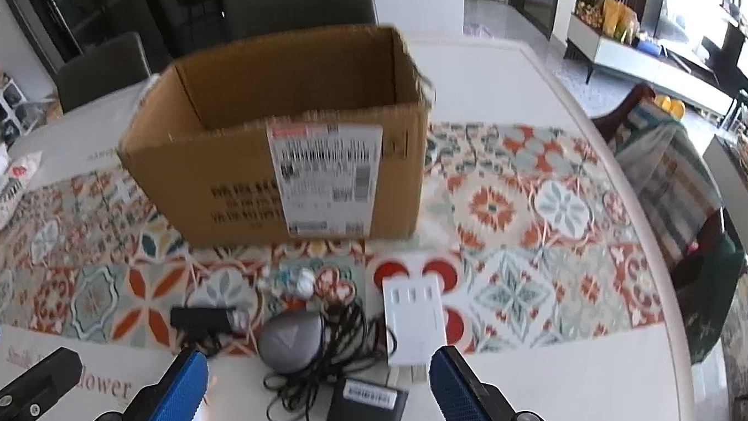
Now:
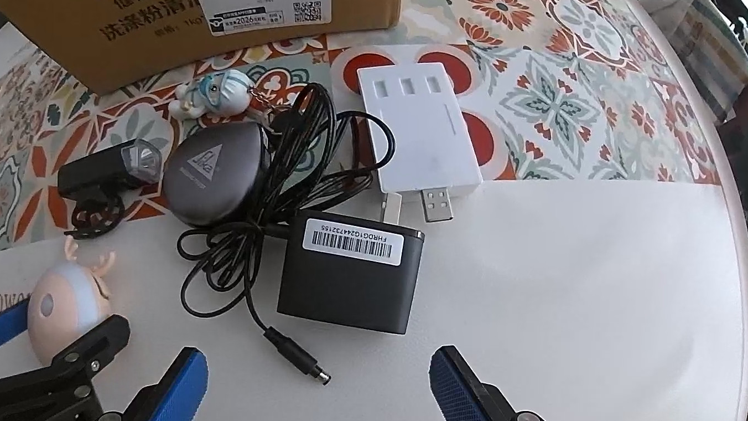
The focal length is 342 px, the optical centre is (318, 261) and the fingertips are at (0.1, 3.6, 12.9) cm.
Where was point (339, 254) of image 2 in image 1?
[362, 401]
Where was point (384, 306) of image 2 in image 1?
out of view
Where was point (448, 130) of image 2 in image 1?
[433, 327]
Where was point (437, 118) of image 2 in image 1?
[427, 319]
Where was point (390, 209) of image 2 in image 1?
[392, 375]
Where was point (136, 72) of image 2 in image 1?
[228, 241]
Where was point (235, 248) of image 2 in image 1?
[302, 388]
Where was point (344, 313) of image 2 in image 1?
out of view
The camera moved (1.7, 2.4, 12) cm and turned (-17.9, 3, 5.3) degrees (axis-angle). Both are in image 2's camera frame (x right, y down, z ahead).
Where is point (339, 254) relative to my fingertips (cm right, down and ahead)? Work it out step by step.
Same point in image 1: (362, 401)
Lens distortion: too large to triangulate
Depth by eye ≈ 12.8 cm
Right of the camera = (x - centre x) × depth / focal length = (339 - 318) × 12.8 / 342 = 0.8 cm
Down from the camera = (y - centre y) × depth / focal length = (254 - 261) × 12.8 / 342 = -0.3 cm
Offset = (right, down, depth) - fingertips = (0.8, -0.3, 12.8) - (0.1, 3.6, 12.9) = (0.7, -3.9, -0.1) cm
Between the fingers? no
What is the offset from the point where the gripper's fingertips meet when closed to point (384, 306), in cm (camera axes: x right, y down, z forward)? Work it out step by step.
Same point in image 1: out of view, so can't triangulate
Depth by eye ≈ 12.7 cm
Right of the camera = (x - centre x) × depth / focal length = (384 - 318) × 12.7 / 342 = 2.5 cm
Down from the camera = (y - centre y) × depth / focal length = (306 - 261) × 12.7 / 342 = 1.7 cm
Offset = (right, down, depth) - fingertips = (2.5, 1.7, 12.7) - (0.1, 3.6, 12.9) = (2.4, -1.9, -0.2) cm
Between the fingers? no
